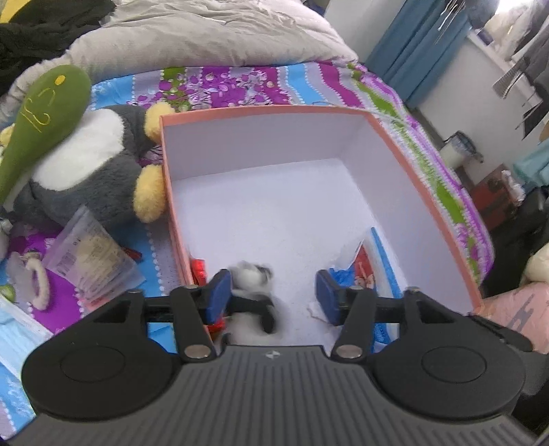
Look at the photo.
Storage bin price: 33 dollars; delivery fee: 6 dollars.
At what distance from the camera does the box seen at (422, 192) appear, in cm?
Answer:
30.4
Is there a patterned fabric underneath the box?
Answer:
Yes, the box is resting on a colourful patterned fabric.
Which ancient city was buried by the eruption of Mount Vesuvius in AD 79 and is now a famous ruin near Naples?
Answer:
Pompeii
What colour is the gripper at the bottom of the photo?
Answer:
Black
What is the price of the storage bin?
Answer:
The storage bin costs 33 dollars.
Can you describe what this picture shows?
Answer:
A black gripper reaches over an open, light pink box holding a few items, set on a colourful patterned cloth with soft toys and other things around it.
